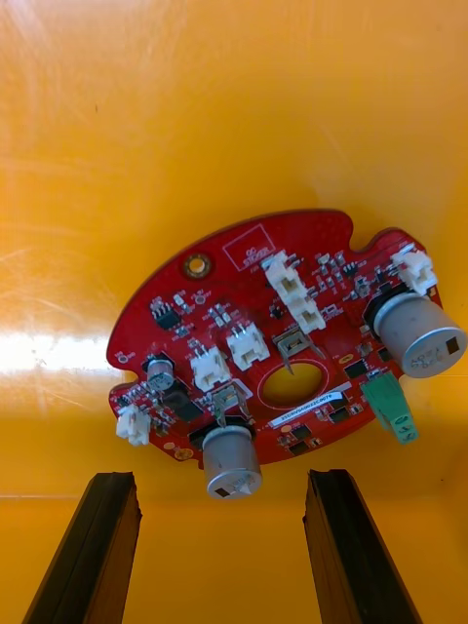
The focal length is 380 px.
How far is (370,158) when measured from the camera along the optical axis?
9.0 centimetres

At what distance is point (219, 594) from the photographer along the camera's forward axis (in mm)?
123

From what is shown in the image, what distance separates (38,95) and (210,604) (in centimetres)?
14.9

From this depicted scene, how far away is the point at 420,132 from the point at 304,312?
50 millimetres

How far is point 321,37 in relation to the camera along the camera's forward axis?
0.078 metres

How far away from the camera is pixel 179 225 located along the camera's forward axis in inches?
3.71

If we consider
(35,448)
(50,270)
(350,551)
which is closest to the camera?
(350,551)

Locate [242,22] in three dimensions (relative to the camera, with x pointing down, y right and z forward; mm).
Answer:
(-56, 4, 76)

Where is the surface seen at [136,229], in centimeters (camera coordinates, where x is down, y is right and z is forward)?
(-1.8, -2.2, 9.4)

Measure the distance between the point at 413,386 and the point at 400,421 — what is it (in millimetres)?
23

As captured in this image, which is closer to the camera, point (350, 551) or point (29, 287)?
point (350, 551)

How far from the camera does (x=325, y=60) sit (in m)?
0.080

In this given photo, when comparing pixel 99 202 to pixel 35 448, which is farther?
pixel 35 448

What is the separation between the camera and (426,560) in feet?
0.451

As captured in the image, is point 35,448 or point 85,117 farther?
point 35,448

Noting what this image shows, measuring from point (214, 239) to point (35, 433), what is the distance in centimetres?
9.1

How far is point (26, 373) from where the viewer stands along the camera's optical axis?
0.112 meters

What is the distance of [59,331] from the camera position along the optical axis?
106 mm

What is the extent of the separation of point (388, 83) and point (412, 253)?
3.8 centimetres

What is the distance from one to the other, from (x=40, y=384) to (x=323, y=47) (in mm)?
114

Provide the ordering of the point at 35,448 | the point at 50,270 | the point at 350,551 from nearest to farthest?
the point at 350,551, the point at 50,270, the point at 35,448

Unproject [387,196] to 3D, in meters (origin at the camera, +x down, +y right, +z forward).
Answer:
(-0.026, 0.040, 0.095)

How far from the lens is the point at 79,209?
0.091 meters
